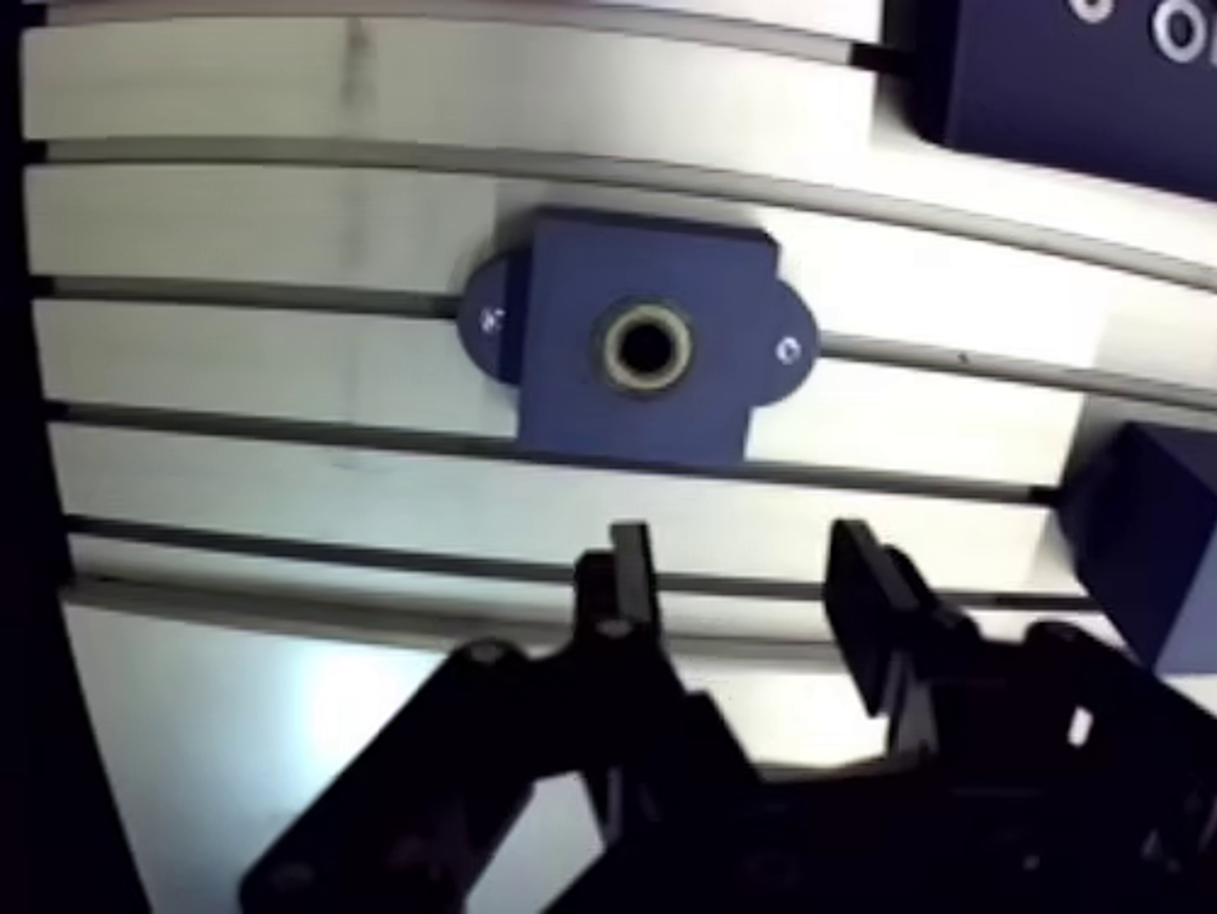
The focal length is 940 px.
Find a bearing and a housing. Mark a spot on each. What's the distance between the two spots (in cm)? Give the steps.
Bearing: pixel (647, 317), depth: about 27.9 cm
Housing: pixel (569, 390), depth: about 29.1 cm
Difference in the image plane: about 3.2 cm
Depth difference = 29.1 - 27.9 = 1.2 cm
Total distance = sqrt(difference in the image plane^2 + depth difference^2) = sqrt(3.2^2 + 1.2^2) = 3.4 cm
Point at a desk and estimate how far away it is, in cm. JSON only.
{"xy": [282, 266], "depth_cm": 29.6}
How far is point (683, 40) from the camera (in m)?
0.268
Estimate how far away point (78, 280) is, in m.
0.303
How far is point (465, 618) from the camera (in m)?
0.360
